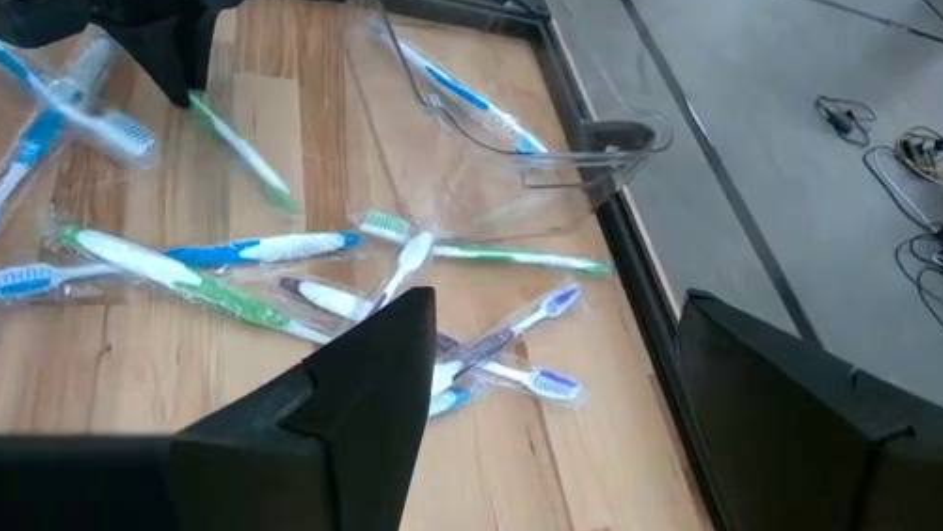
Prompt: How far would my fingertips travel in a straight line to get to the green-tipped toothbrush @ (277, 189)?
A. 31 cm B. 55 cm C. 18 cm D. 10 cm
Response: A

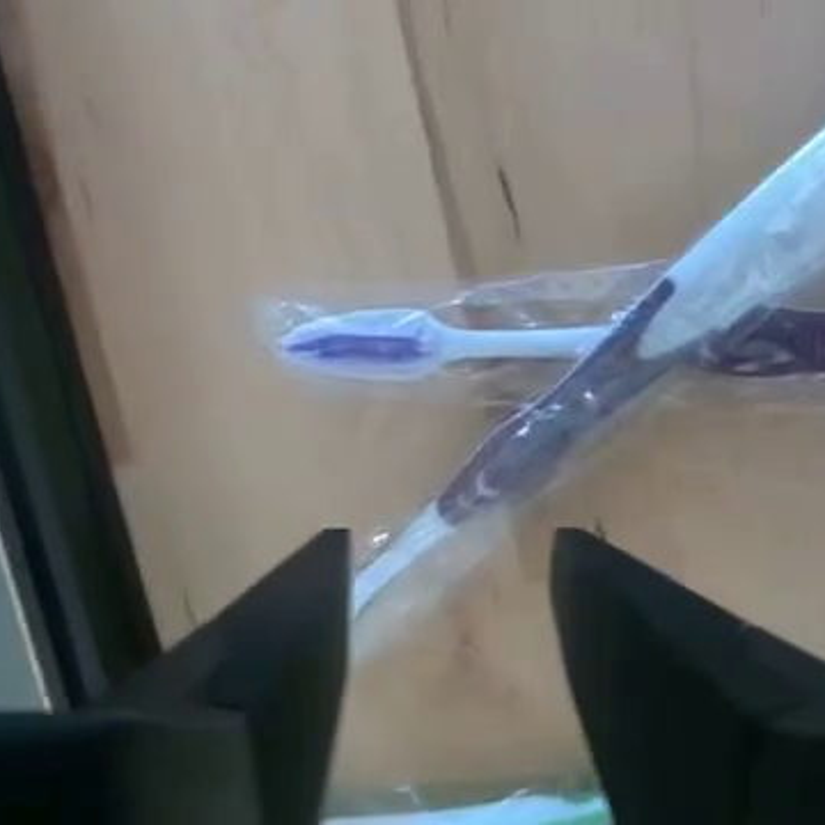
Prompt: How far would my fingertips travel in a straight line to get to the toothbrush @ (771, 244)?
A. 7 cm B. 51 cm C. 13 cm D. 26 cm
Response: A

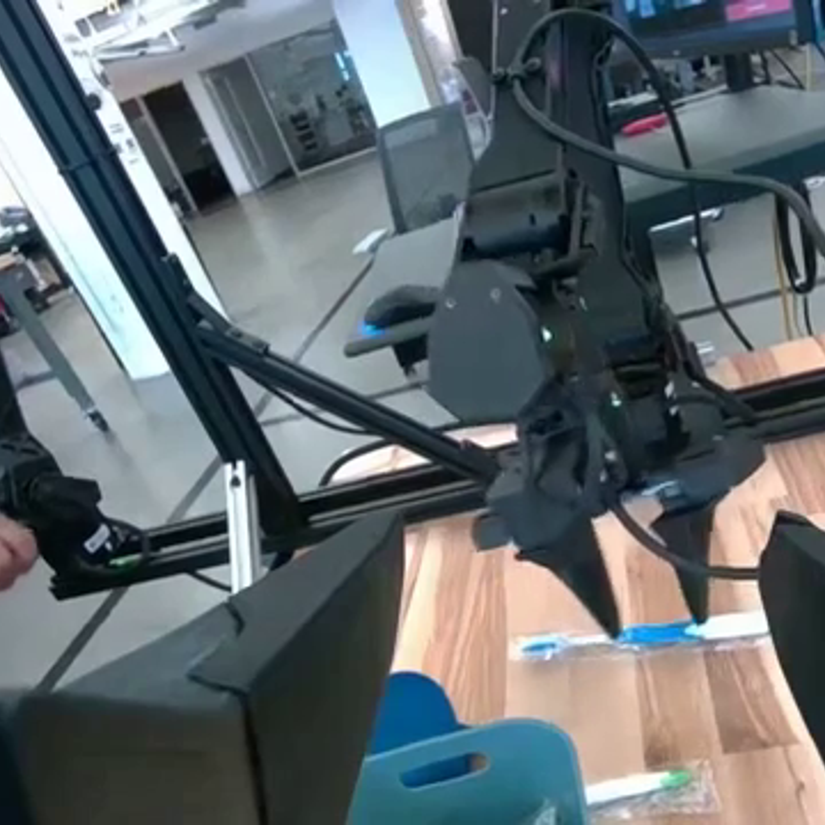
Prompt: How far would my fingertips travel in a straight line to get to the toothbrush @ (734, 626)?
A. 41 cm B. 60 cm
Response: A

